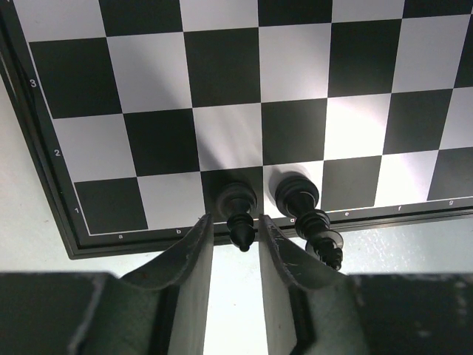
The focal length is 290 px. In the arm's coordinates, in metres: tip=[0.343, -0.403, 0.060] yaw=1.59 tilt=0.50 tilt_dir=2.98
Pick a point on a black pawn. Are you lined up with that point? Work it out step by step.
Black pawn: pixel (237, 201)
Spot straight below the gripper: (235, 213)
Gap right in the image ≈ 0.002 m
Gap up in the image ≈ 0.003 m
Image right, in the arm's axes = (cos(yaw), sin(yaw)) = (cos(1.59), sin(1.59)) = (-0.019, 1.000)
Image up, in the arm's axes = (-sin(yaw), cos(yaw)) = (-1.000, -0.019)
Move = gap right · image right + gap up · image up = 0.002 · (-0.019, 1.000) + 0.003 · (-1.000, -0.019) = (-0.003, 0.002) m
Target = tip + move = (0.343, -0.403) + (-0.003, 0.002) = (0.340, -0.401) m
Length of the move = √((-0.003)² + 0.002²) = 0.004 m
Lined up (within 0.02 m)? 0.004 < 0.02, so yes
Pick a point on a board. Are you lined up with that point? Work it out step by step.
Board: pixel (157, 103)
Spot straight below the gripper: (235, 213)
Gap right in the image ≈ -0.037 m
Gap up in the image ≈ 0.054 m
Image right, in the arm's axes = (cos(yaw), sin(yaw)) = (cos(1.59), sin(1.59)) = (-0.019, 1.000)
Image up, in the arm's axes = (-sin(yaw), cos(yaw)) = (-1.000, -0.019)
Move = gap right · image right + gap up · image up = -0.037 · (-0.019, 1.000) + 0.054 · (-1.000, -0.019) = (-0.053, -0.038) m
Target = tip + move = (0.343, -0.403) + (-0.053, -0.038) = (0.290, -0.441) m
Length of the move = √((-0.053)² + (-0.038)²) = 0.065 m
Lined up (within 0.02 m)? 0.065 ≥ 0.02, so no
